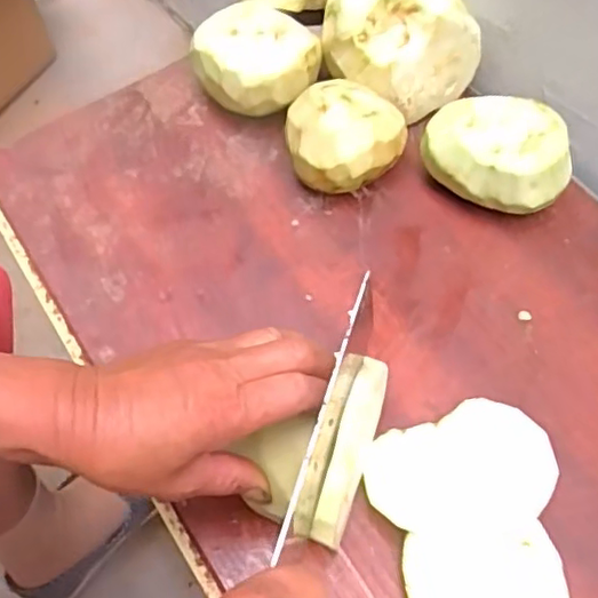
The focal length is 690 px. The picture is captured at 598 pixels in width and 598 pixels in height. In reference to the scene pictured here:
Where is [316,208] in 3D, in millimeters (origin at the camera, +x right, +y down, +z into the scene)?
(13, -72, 552)

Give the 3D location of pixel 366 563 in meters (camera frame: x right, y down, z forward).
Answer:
(0.041, 0.162, 0.429)

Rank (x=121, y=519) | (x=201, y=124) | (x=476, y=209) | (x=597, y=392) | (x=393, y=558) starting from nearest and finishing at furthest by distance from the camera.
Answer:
(x=393, y=558)
(x=597, y=392)
(x=476, y=209)
(x=201, y=124)
(x=121, y=519)

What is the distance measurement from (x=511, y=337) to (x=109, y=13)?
0.91 m

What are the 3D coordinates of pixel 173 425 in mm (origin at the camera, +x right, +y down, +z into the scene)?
(-59, 59, 323)

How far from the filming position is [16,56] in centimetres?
98.2

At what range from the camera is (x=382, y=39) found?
1.790ft

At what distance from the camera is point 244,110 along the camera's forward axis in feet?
1.84

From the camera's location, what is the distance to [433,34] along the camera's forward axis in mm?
542

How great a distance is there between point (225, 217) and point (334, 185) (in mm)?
92

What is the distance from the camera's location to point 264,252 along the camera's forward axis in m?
0.54

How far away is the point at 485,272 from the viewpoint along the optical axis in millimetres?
519

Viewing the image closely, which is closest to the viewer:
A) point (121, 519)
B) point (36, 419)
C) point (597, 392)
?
point (36, 419)

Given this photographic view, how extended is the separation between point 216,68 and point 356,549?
1.199 ft

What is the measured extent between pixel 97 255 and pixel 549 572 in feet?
1.25

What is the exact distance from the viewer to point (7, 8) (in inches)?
37.01

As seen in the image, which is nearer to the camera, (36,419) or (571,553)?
(36,419)

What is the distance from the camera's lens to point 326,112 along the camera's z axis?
19.94 inches

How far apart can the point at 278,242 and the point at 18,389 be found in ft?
0.86

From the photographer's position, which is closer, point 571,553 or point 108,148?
point 571,553

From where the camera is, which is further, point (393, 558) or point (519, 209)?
point (519, 209)

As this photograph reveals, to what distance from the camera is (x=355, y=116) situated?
50.6 cm

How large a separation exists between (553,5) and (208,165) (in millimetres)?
286
